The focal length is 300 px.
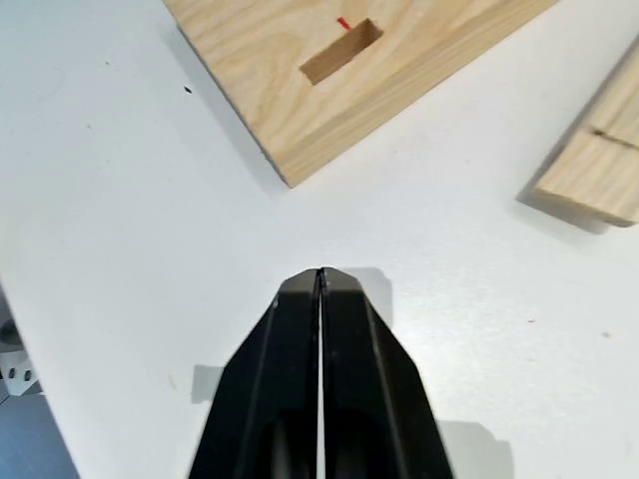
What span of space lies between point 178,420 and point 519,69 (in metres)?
0.225

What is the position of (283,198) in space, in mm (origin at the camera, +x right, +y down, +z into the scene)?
(-18, -29, 149)

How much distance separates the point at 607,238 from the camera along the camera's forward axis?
0.390 ft

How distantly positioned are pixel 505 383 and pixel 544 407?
1.5 cm

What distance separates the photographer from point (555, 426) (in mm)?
110

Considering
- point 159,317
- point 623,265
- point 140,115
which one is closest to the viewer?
point 623,265

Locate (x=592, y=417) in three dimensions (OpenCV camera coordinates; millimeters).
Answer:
(99, 58, 108)

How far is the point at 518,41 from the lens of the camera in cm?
14.1

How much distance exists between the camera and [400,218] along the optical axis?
13.6cm

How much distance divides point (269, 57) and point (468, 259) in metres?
0.124

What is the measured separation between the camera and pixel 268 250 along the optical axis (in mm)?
145

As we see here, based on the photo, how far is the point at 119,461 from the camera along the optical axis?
0.460ft

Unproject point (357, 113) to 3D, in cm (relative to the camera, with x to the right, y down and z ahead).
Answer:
(1.7, -6.1, 12.9)

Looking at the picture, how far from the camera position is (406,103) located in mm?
142

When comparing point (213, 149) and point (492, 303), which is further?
point (213, 149)

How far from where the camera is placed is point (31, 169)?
0.628 feet

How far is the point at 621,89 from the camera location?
0.113 meters

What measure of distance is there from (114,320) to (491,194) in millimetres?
190

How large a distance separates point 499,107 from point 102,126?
0.723 feet

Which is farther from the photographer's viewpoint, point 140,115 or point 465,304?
point 140,115

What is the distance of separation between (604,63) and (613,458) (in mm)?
162

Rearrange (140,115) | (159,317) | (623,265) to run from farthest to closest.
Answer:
(140,115)
(159,317)
(623,265)
